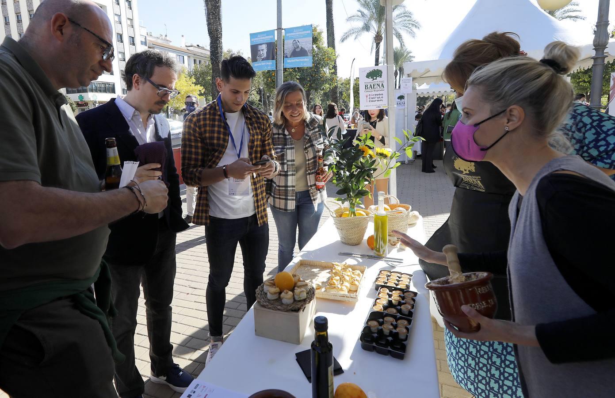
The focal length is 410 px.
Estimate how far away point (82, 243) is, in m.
1.477
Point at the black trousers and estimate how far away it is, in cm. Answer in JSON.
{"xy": [226, 260], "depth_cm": 250.8}
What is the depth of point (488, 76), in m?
1.396
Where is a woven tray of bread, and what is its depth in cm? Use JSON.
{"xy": [332, 278], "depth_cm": 192.1}
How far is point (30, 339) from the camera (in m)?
1.334
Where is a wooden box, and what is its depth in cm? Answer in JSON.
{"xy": [283, 323], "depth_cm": 157.2}
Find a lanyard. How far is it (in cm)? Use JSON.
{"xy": [229, 129], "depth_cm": 252.3}
